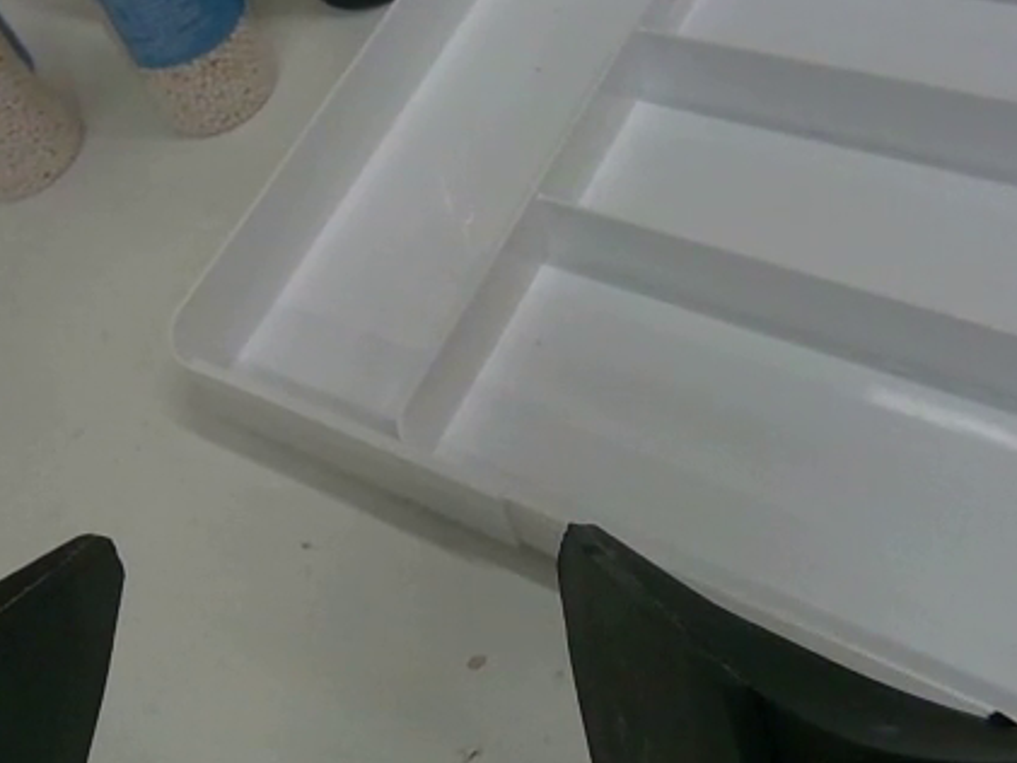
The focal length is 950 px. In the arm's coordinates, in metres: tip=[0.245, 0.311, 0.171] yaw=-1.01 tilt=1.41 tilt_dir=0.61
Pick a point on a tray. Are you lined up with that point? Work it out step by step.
Tray: pixel (501, 274)
Where the gripper would land if it went straight down: (502, 751)
Offset right in the picture ≈ 0.018 m
Offset up in the picture ≈ 0.142 m
Picture right, in the arm's axes = (cos(yaw), sin(yaw)) = (cos(-1.01), sin(-1.01)) = (0.532, -0.847)
Picture up, in the arm's axes = (-sin(yaw), cos(yaw)) = (0.847, 0.532)
Move = offset right · picture right + offset up · picture up = 0.018 · (0.532, -0.847) + 0.142 · (0.847, 0.532) = (0.130, 0.060) m
New position = tip + move = (0.245, 0.311) + (0.130, 0.060) = (0.375, 0.371) m
Length of the move = √(0.130² + 0.060²) = 0.143 m
Lined up (within 0.02 m)? 0.143 ≥ 0.02, so no
